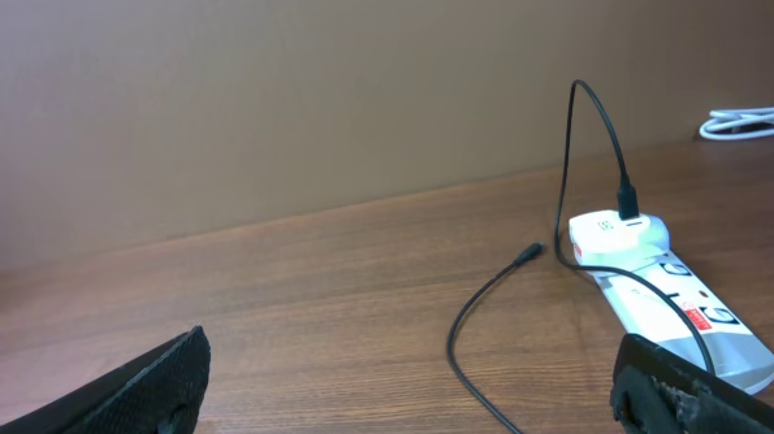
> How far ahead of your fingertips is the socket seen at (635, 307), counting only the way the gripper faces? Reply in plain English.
To be level with the socket seen at (635, 307), the gripper must still advance 17.5 centimeters.
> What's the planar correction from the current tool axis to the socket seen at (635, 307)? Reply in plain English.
To line the gripper up with the socket seen at (635, 307) in its own frame, it should move 16.2 centimeters right and 12.7 centimeters down.
